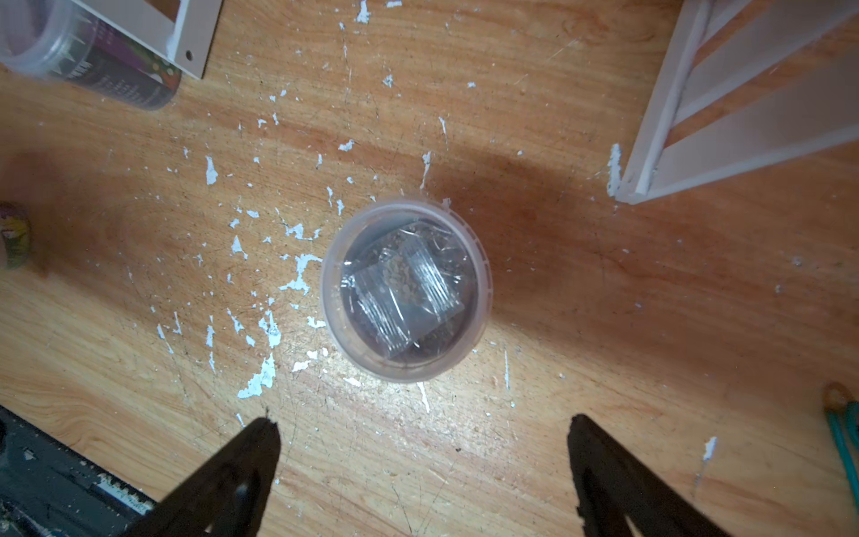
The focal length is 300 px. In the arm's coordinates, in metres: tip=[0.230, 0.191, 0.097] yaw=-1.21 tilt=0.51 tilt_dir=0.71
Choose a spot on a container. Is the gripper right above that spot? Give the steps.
Container: at (407, 274)
Where the gripper would land: (449, 356)
Offset right in the picture ≈ -0.010 m
Offset up in the picture ≈ 0.047 m
Picture right, in the arm's axes = (cos(yaw), sin(yaw)) = (cos(-1.21), sin(-1.21)) = (0.353, -0.936)
Picture up, in the arm's axes = (-sin(yaw), cos(yaw)) = (0.936, 0.353)
Move = offset right × picture right + offset up × picture up = -0.010 × (0.353, -0.936) + 0.047 × (0.936, 0.353) = (0.040, 0.026) m
Goal = tip + move = (0.230, 0.191) + (0.040, 0.026) = (0.270, 0.217) m
Length of the move = √(0.040² + 0.026²) = 0.048 m
Lined up (within 0.02 m)? 0.048 ≥ 0.02, so no
